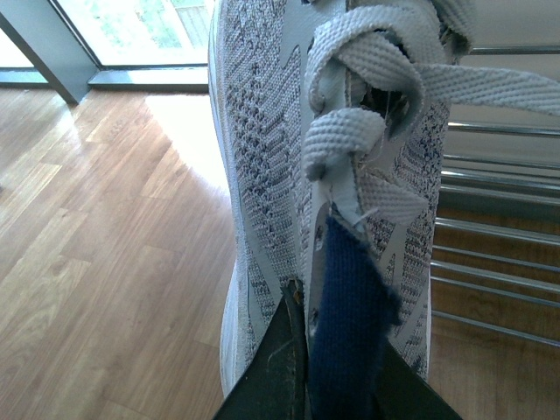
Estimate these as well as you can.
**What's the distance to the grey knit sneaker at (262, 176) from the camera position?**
105 mm.

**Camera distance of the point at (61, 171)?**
1137 mm.

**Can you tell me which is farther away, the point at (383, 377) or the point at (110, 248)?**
The point at (110, 248).

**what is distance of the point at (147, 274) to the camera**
809 mm.

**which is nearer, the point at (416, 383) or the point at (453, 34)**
The point at (416, 383).

